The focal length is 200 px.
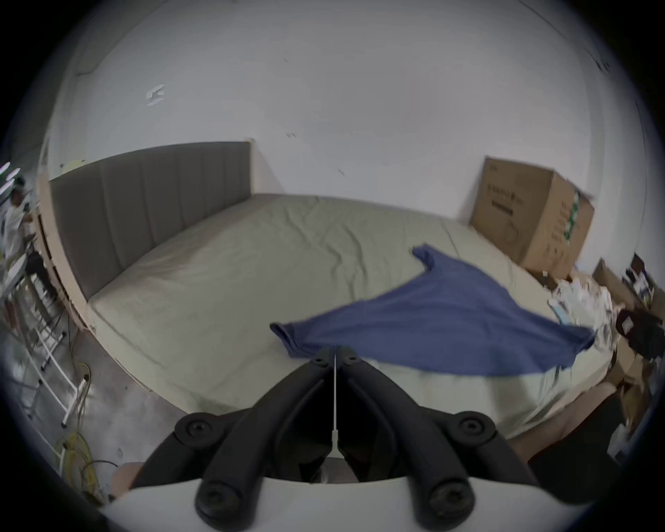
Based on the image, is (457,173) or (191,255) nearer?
(191,255)

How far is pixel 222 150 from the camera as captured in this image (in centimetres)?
77.6

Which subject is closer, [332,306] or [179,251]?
[332,306]

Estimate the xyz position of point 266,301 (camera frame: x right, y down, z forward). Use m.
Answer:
(-0.132, 0.068, 0.373)

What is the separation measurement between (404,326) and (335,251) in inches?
12.07

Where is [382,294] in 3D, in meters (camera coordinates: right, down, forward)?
(0.108, 0.060, 0.418)

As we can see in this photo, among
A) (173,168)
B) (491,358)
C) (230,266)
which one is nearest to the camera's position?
(491,358)

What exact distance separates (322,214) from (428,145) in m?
0.822

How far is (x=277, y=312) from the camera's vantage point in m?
0.351

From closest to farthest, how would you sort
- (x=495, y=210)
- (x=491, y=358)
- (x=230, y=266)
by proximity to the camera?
(x=491, y=358)
(x=230, y=266)
(x=495, y=210)

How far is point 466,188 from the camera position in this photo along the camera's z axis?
3.481ft

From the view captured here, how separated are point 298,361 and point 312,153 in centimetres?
118.4

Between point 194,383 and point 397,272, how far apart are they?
19.58 inches

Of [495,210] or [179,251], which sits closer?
[179,251]

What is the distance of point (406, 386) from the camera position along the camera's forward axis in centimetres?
23.8

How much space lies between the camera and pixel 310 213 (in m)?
0.870

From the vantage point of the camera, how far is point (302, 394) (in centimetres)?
6.7

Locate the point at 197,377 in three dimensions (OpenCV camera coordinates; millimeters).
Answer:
(-197, 161, 213)

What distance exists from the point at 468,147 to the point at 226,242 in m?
1.437

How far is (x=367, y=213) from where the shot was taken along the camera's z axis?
37.39 inches

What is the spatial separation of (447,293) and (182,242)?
0.829m

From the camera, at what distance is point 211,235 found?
2.032 ft

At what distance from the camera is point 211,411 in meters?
0.178
